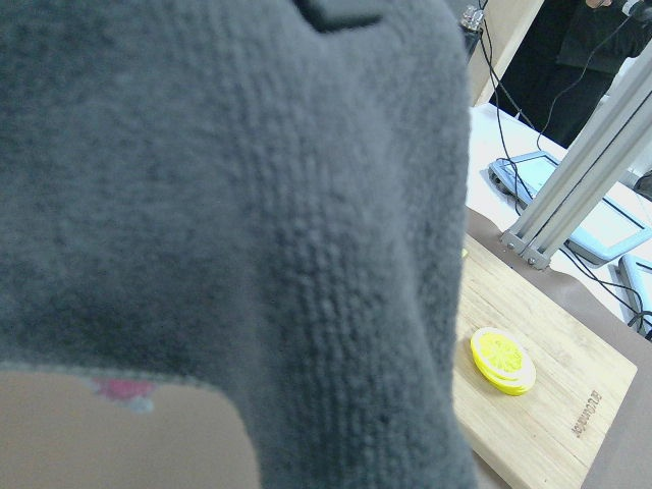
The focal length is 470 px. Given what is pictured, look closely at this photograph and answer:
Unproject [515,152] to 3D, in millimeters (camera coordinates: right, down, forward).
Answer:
(454, -218, 1134)

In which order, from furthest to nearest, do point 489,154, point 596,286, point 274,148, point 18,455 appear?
point 489,154
point 596,286
point 18,455
point 274,148

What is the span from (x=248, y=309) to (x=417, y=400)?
0.033m

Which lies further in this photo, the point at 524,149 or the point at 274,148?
the point at 524,149

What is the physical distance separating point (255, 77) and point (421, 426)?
0.063 m

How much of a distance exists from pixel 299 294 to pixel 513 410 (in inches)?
16.96

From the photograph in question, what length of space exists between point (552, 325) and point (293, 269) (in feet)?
1.772

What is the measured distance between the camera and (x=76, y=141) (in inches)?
3.26

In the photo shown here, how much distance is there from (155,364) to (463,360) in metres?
0.406

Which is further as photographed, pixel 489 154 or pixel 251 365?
pixel 489 154

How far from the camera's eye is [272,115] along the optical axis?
74 millimetres

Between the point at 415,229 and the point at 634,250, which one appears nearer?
the point at 415,229

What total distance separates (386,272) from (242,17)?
0.046m

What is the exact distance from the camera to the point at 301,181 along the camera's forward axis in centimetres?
7.6

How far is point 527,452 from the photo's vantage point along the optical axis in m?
0.410

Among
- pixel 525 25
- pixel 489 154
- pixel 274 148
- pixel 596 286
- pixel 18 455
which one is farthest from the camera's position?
pixel 525 25

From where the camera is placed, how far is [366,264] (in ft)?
0.247

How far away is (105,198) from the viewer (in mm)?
85

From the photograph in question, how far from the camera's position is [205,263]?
8.5 centimetres

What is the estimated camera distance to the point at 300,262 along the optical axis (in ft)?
0.239

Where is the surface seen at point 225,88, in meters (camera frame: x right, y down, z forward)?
(-0.016, -0.024, 0.074)

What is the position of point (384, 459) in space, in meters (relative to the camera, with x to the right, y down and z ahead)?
(0.009, 0.036, 0.077)

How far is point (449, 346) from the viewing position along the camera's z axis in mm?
102
